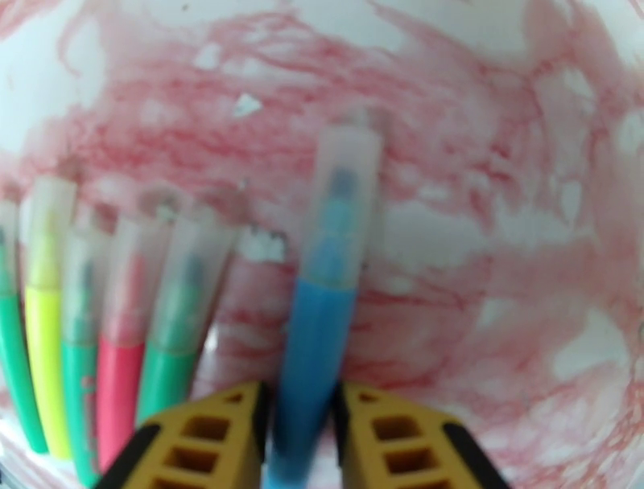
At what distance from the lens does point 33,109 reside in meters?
0.085

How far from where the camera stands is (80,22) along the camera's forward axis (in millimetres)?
80

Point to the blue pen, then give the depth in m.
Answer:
(310, 347), 0.079 m

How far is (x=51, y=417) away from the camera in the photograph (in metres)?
0.088

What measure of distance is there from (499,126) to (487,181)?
0.055ft

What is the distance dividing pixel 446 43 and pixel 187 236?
0.297 ft

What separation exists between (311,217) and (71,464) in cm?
17.5

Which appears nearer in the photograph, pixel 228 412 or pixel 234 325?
pixel 228 412

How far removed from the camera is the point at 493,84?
78mm

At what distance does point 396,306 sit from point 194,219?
0.059 m

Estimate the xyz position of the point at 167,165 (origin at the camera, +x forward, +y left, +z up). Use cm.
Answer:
(8.5, 3.8, 1.8)

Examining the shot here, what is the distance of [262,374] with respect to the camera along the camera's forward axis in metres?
0.092

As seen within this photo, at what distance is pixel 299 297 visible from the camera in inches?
3.18

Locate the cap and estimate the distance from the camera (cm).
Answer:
(344, 202), 8.0 cm

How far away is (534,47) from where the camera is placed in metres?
0.074

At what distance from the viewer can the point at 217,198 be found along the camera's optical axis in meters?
0.086

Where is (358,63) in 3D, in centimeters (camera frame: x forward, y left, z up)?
(7.9, -1.4, 4.4)
